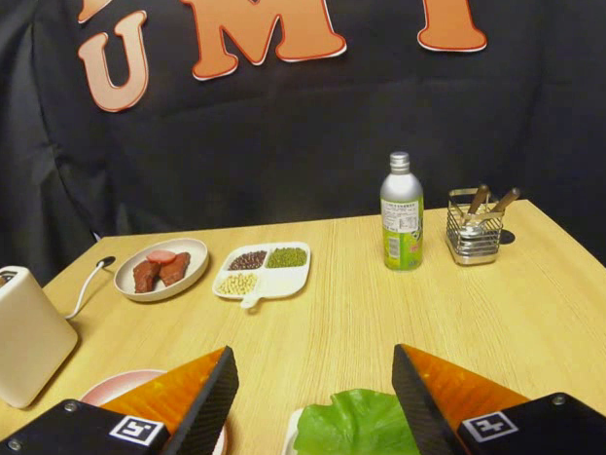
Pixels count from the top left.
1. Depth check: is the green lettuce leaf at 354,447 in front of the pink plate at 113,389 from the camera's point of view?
yes
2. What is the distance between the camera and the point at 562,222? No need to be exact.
68 centimeters
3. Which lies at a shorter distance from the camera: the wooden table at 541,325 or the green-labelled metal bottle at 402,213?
the wooden table
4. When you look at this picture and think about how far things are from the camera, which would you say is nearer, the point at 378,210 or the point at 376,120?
the point at 376,120
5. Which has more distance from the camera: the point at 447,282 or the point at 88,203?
the point at 88,203
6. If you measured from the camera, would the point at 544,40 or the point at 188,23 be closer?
the point at 544,40
